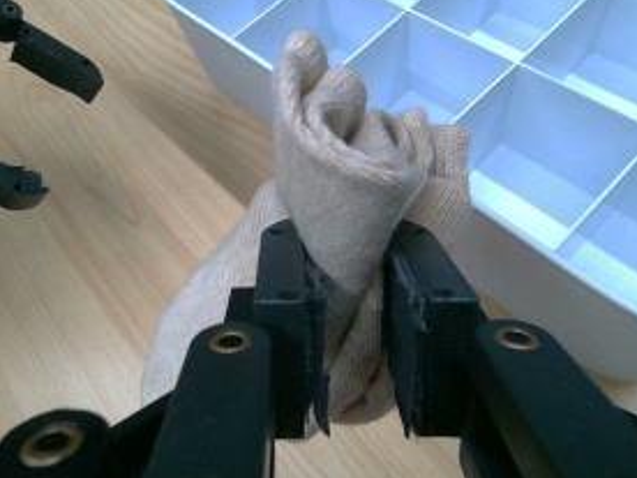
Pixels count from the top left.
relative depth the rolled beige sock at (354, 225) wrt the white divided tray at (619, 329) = -70 millimetres
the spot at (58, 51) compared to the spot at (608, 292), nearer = the spot at (608, 292)
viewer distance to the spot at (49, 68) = 229 millimetres
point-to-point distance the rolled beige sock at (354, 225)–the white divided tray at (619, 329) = 114 millimetres
